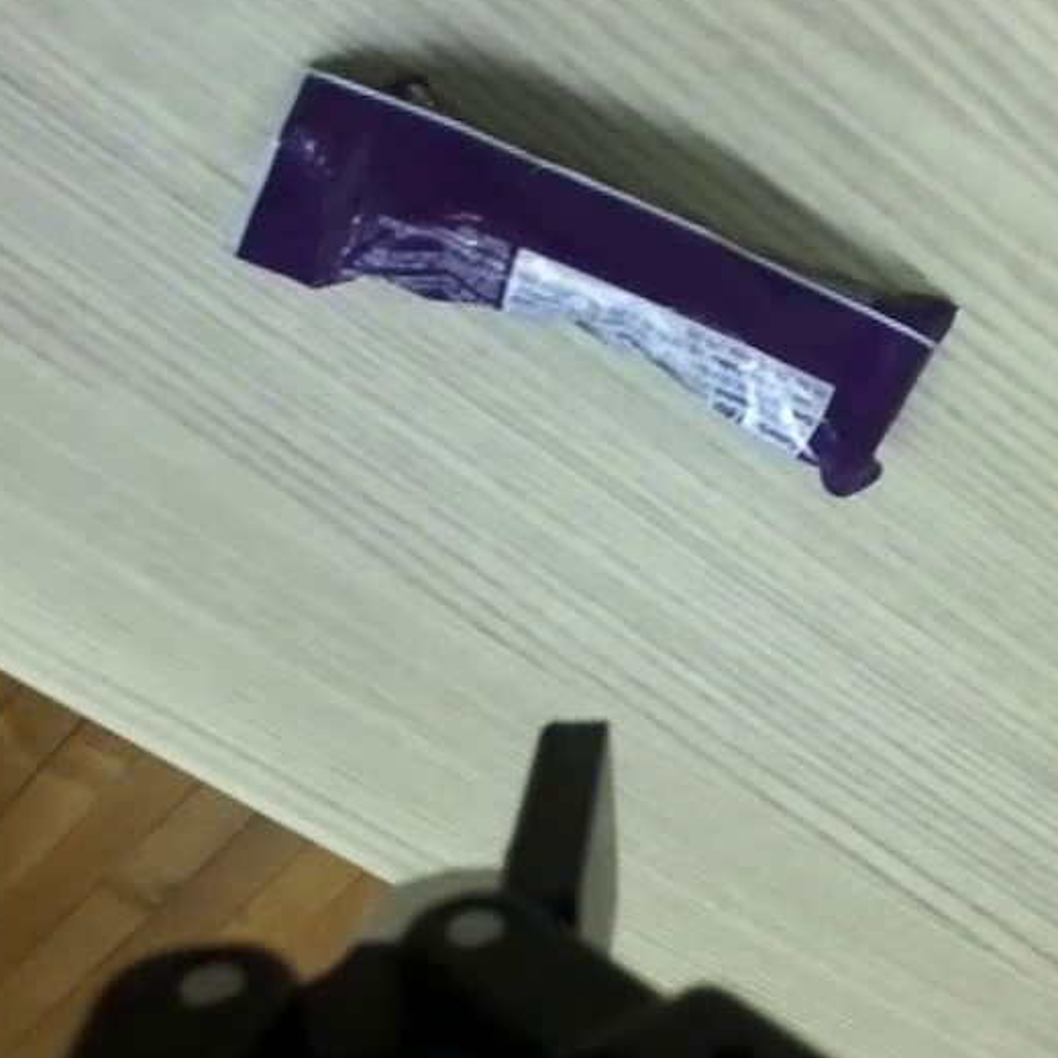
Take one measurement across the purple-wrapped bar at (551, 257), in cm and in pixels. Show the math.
Real size: about 13.6 cm
Endpoints: (272, 147), (907, 398)
Size in pixels = sqrt((907 - 272)^2 + (398 - 147)^2) = 683 px
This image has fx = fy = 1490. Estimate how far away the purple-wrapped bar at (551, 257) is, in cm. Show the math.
Depth = focal length * real size / size in pixels = 1490 * 13.6 / 683 = 29.7 cm
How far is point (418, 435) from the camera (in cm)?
34.6
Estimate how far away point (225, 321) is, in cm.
33.4
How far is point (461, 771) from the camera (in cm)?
39.8
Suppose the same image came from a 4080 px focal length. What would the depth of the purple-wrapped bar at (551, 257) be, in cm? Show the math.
Depth = focal length * real size / size in pixels = 4080 * 13.6 / 683 = 81.2 cm
